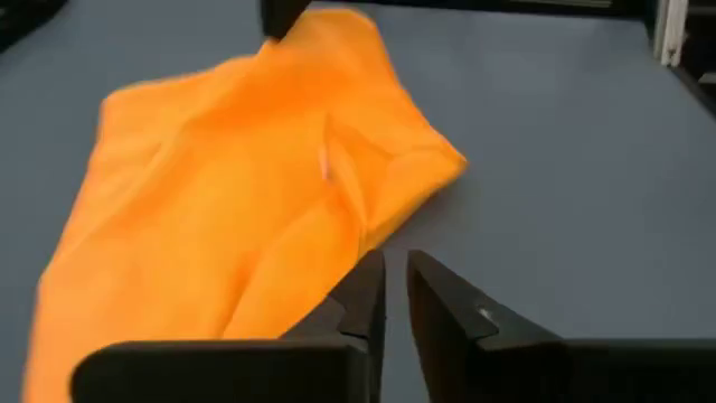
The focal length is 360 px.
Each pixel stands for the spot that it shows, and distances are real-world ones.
> Can you measure the spot at pixel column 168, row 272 to the spot at pixel column 687, row 120?
Roughly 19.4 in
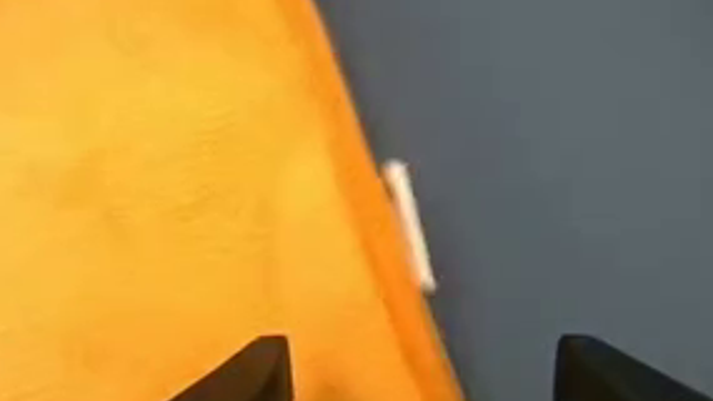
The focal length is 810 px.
> Can you measure the spot at pixel column 201, row 191 to the spot at pixel column 88, row 81?
Roughly 1.3 in
